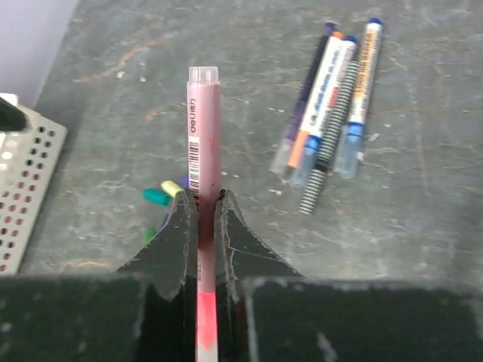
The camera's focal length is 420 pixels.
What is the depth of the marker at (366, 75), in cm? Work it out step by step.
Physical size ≈ 13.2 cm
Endpoints: (343, 177), (379, 20)
Size in pixels = sqrt((379 - 343)^2 + (177 - 20)^2) = 161 px
Distance from the camera = focal length * physical size / size in pixels = 420 * 13.2 / 161 = 34.4 cm
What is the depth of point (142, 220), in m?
0.43
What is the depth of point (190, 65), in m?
0.46
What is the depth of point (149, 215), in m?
0.43
